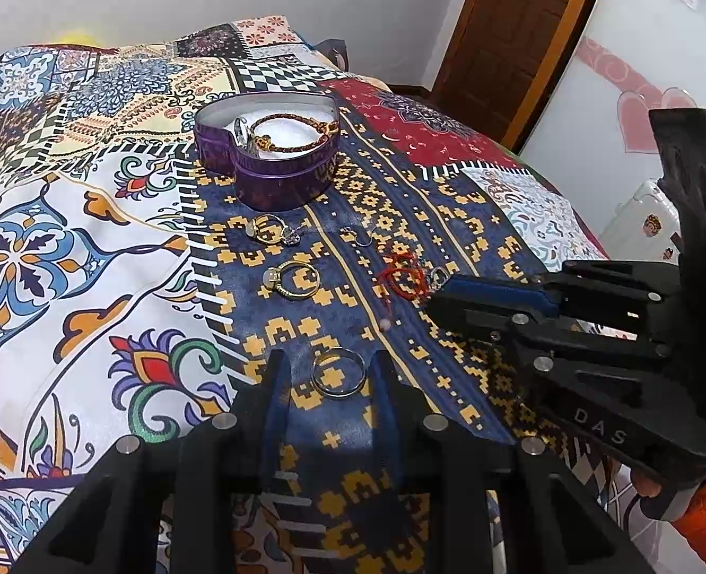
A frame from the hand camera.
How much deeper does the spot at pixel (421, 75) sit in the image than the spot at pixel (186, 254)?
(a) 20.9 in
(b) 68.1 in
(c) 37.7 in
(b) 68.1 in
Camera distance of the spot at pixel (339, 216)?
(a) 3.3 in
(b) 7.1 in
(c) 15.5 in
(b) 7.1 in
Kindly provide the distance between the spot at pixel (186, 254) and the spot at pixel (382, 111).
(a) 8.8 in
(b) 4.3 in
(a) 8.8 in
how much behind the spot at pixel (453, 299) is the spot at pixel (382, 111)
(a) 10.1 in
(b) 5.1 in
(b) 5.1 in
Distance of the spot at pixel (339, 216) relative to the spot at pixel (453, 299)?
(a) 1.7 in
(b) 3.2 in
(b) 3.2 in
